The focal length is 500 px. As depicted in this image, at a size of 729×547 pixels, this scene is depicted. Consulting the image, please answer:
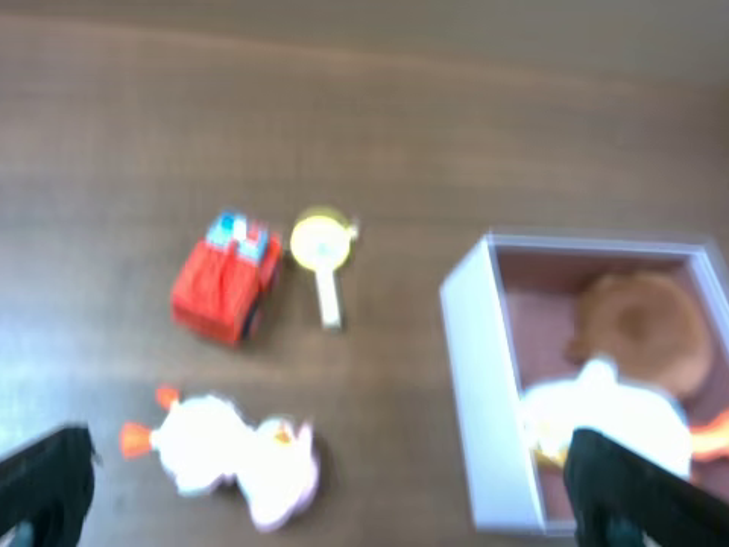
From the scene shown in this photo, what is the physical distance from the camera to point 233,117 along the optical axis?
0.47 meters

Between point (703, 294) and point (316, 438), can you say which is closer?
point (316, 438)

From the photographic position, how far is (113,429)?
1.093ft

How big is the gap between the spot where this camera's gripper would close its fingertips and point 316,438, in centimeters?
28.3

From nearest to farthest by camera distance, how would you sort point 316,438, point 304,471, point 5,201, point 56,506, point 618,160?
point 56,506, point 304,471, point 316,438, point 5,201, point 618,160

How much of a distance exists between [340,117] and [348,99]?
2.7 cm

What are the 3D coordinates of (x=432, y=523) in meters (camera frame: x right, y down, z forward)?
(0.048, 0.179, 0.354)

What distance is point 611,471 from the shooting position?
0.270 feet

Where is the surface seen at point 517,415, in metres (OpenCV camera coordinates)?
(0.094, 0.088, 0.312)

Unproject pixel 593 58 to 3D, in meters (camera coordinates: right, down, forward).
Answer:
(0.269, -0.255, 0.599)

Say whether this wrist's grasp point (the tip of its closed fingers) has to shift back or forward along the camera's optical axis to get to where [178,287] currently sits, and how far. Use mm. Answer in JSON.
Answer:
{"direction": "forward", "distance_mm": 226}

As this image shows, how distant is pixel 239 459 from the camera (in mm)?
313

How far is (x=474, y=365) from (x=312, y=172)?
9.06 inches

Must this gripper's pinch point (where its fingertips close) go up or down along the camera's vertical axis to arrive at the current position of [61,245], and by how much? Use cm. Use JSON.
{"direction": "up", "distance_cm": 5.7}

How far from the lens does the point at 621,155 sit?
56.4 cm

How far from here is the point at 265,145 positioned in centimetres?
46.7

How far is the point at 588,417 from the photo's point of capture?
1.167 ft

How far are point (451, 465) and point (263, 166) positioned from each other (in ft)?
1.00

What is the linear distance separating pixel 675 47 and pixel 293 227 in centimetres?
50.6

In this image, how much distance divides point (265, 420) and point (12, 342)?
19.4 cm

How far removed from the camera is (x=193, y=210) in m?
0.42

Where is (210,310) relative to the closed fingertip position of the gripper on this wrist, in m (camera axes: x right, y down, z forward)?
(-0.095, -0.009, 0.224)

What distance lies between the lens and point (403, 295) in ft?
1.41

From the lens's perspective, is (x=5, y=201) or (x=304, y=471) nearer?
(x=304, y=471)

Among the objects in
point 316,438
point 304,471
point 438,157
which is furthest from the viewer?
point 438,157

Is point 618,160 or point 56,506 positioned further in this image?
point 618,160

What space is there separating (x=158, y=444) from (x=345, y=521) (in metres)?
0.14
